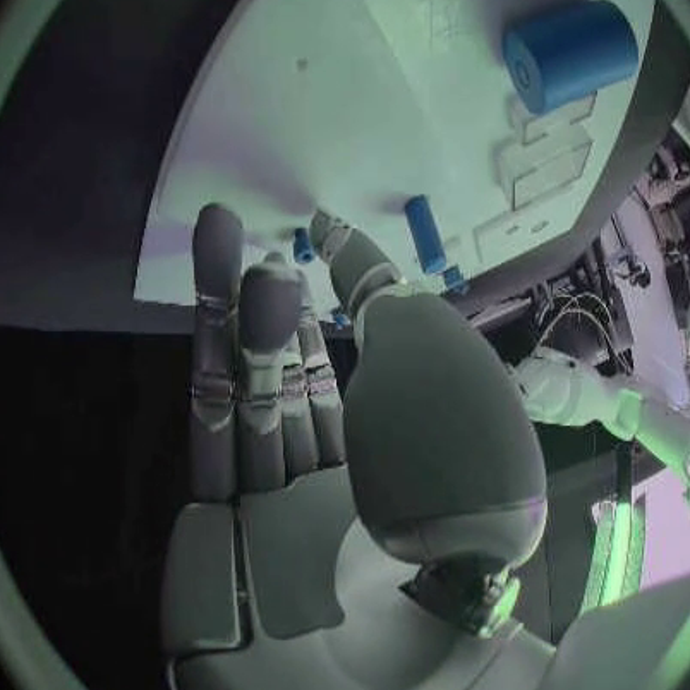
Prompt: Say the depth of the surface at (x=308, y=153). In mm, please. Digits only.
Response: 93

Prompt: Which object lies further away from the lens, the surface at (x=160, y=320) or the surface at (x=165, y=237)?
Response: surface at (x=160, y=320)

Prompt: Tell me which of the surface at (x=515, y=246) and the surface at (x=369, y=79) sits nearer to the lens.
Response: surface at (x=369, y=79)

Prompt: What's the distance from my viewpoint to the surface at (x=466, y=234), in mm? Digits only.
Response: 196

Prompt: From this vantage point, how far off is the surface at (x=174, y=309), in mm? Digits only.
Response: 205

